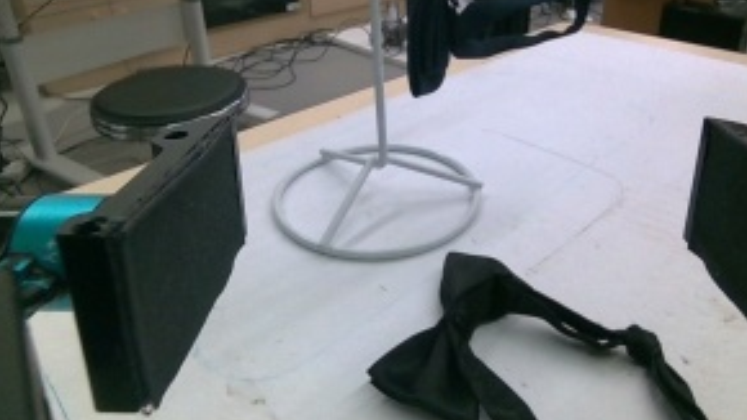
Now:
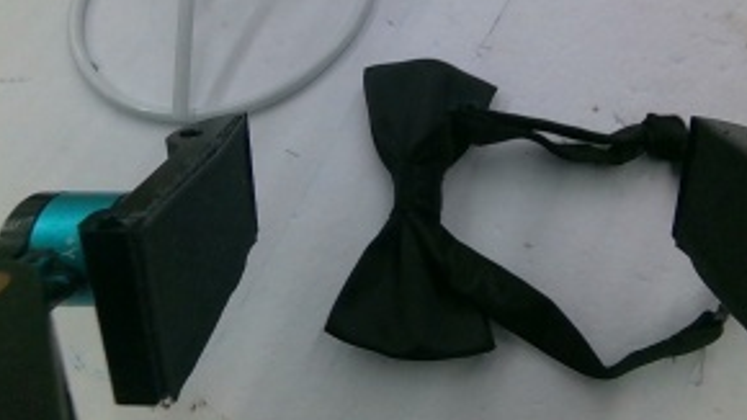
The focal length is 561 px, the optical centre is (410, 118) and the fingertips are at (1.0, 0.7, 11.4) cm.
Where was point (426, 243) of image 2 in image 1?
[452, 345]
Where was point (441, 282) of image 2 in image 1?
[454, 369]
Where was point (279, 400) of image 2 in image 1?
[315, 417]
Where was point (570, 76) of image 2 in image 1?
[587, 300]
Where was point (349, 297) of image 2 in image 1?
[388, 359]
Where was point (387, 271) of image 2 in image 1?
[421, 352]
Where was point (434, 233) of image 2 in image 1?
[460, 342]
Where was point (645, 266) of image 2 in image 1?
out of view
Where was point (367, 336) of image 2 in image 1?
[391, 384]
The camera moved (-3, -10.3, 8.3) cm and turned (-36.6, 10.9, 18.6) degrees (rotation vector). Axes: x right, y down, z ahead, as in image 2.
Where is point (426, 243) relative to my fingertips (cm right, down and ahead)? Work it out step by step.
Same point in image 1: (452, 345)
Lens distortion: small
Without the rotation = (452, 345) rotated by (36.6, -10.9, -18.6) degrees = (353, -29)
Parallax in y = -29 - 243 = -272 px
Pixels from centre = -29 - 118 = -147 px
Depth = (focal length * move down - pixels from centre * move ahead) / parallax = (561 * (-10.3) - (-147) * 8.3) / (-272) = (-5778.3 - (-1220.1)) / (-272) = -4558.2 / (-272) = 16.8 cm
Right of the camera = (x - centre x) * depth / focal length = (426 - 410) * 16.8 / 561 = 0.5 cm
Down from the camera = (y - centre y) * depth / focal length = (243 - 118) * 16.8 / 561 = 3.7 cm
From the fingertips = (right, down, depth) - fingertips = (0.5, 3.7, 16.8) - (1.0, 0.7, 11.4) = (-0.5, 3.0, 5.4) cm
Would closing now pinch that exact spot? no
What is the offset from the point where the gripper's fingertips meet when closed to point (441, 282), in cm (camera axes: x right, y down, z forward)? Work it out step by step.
Same point in image 1: (454, 369)
Lens distortion: small
Without the rotation = (454, 369) rotated by (36.6, -10.9, -18.6) degrees = (361, -9)
Parallax in y = -9 - 282 = -291 px
Pixels from centre = -9 - 118 = -127 px
Depth = (focal length * move down - pixels from centre * move ahead) / parallax = (561 * (-10.3) - (-127) * 8.3) / (-291) = (-5778.3 - (-1054.1)) / (-291) = -4724.2 / (-291) = 16.2 cm
Right of the camera = (x - centre x) * depth / focal length = (441 - 410) * 16.2 / 561 = 0.9 cm
Down from the camera = (y - centre y) * depth / focal length = (282 - 118) * 16.2 / 561 = 4.7 cm
From the fingertips = (right, down, depth) - fingertips = (0.9, 4.7, 16.2) - (1.0, 0.7, 11.4) = (-0.1, 4.0, 4.8) cm
Would closing now pinch that exact spot? no
